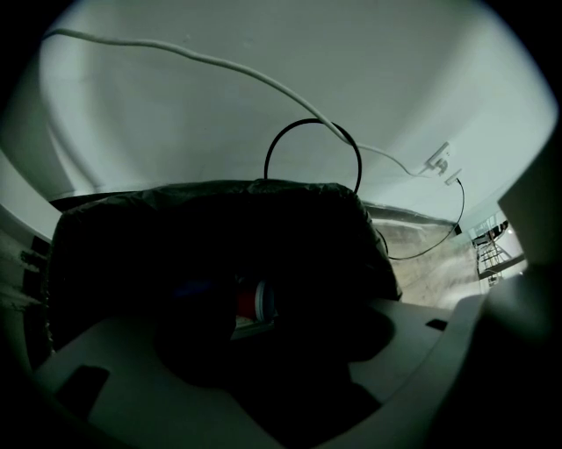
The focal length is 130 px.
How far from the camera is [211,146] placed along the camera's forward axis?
20.4cm

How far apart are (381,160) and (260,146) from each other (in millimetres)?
284

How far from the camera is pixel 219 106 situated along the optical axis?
0.484 ft

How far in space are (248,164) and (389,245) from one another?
649mm

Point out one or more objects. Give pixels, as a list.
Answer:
- pale wall (290, 52)
- white cable (219, 63)
- trash bin (210, 227)
- wall socket (440, 160)

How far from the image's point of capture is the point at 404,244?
0.539 m

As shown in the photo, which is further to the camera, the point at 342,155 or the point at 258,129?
the point at 342,155

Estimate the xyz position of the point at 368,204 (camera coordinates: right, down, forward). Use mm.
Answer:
(318, -71, 432)

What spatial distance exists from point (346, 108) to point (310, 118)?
0.090 meters

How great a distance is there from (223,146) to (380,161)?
351 millimetres

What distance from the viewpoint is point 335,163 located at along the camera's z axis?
27.0 centimetres

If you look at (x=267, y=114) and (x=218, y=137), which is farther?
(x=218, y=137)

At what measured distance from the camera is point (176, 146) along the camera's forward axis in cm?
18.6

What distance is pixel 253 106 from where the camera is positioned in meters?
0.157

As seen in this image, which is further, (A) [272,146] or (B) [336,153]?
(B) [336,153]

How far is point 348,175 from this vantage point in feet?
1.002

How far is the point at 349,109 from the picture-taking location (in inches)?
6.39

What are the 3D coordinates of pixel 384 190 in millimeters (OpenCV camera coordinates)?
(341, -111, 369)
